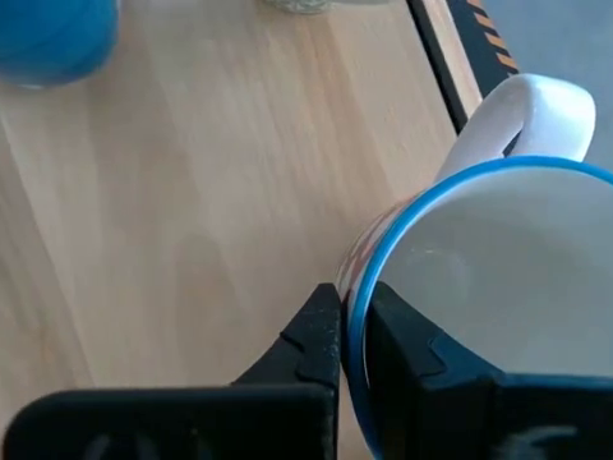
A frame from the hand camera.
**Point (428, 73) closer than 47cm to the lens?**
yep

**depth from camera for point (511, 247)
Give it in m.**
Roughly 0.128m from the viewpoint.

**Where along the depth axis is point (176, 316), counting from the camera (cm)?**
Point (176, 316) sits about 18.3cm away.

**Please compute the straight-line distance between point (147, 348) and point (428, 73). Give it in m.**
roughly 0.181m

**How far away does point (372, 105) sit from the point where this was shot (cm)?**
Looks like 19.5cm.

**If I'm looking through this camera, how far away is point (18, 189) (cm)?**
22.0cm from the camera.

